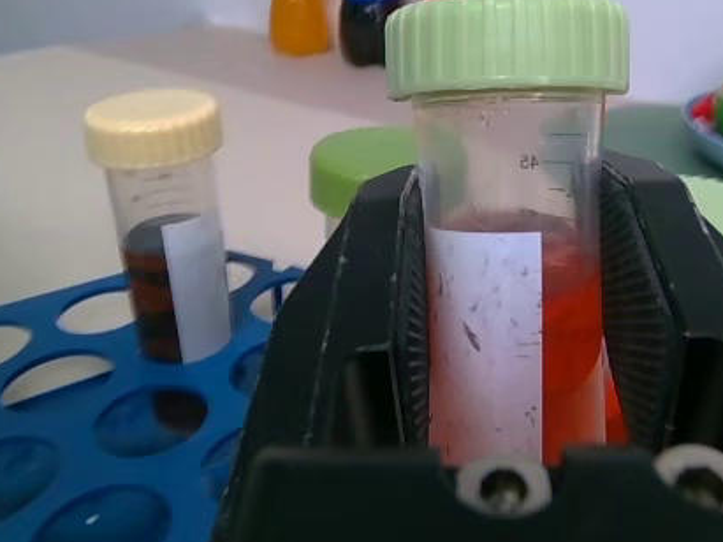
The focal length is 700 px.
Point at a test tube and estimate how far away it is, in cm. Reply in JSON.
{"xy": [155, 139], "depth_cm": 17.9}
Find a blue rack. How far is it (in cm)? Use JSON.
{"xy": [60, 491], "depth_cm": 15.6}
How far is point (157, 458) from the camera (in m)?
0.168
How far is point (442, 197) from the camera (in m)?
0.090
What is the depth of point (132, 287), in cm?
19.9
